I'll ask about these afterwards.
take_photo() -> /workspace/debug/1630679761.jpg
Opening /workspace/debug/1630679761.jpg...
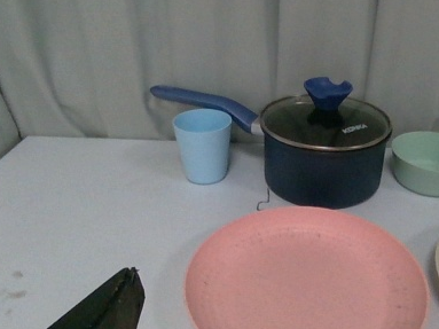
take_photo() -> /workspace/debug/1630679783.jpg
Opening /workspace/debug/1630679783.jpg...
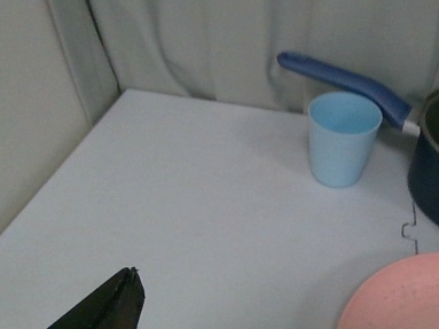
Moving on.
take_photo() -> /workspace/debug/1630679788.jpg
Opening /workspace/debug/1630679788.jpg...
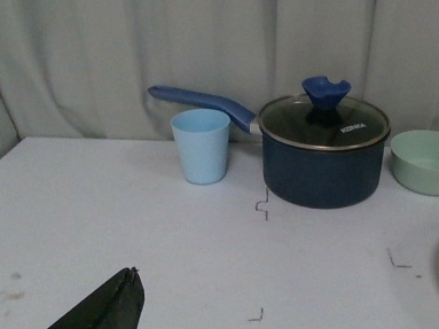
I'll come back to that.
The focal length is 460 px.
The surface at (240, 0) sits 59.3 cm from the camera.
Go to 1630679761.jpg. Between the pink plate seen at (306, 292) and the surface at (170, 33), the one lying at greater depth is the surface at (170, 33).
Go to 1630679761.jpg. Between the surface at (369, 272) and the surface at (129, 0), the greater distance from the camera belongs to the surface at (129, 0).
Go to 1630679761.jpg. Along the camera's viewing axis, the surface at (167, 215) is 57.5 cm out.
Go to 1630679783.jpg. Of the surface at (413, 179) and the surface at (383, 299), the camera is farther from the surface at (413, 179).
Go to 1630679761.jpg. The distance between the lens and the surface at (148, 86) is 68.7 cm.
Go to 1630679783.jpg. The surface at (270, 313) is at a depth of 39.1 cm.
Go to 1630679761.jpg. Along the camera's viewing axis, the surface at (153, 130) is 73.2 cm out.
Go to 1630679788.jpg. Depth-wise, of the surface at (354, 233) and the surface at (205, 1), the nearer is the surface at (354, 233).
